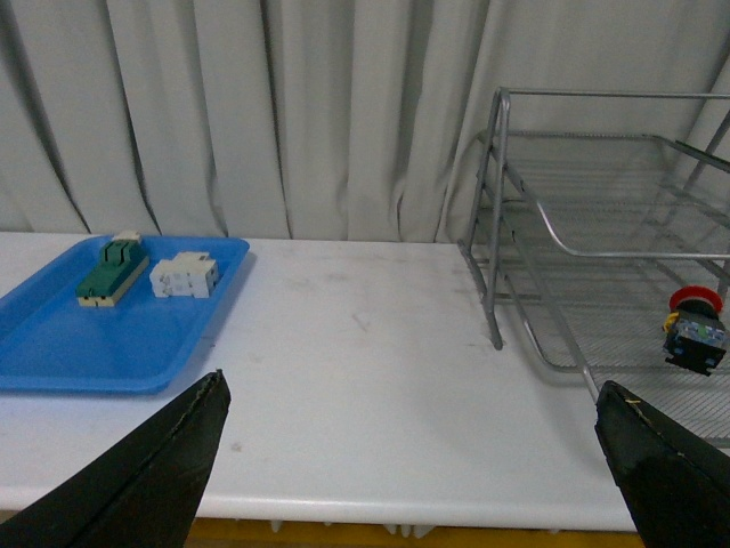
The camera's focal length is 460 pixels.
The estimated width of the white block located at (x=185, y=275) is 85 millimeters.
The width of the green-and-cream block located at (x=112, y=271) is 56 millimeters.
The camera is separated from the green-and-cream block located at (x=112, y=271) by 605 millimeters.
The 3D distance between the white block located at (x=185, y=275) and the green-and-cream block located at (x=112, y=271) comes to 104 millimeters.
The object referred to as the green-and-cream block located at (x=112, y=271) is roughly 120 millimeters long.
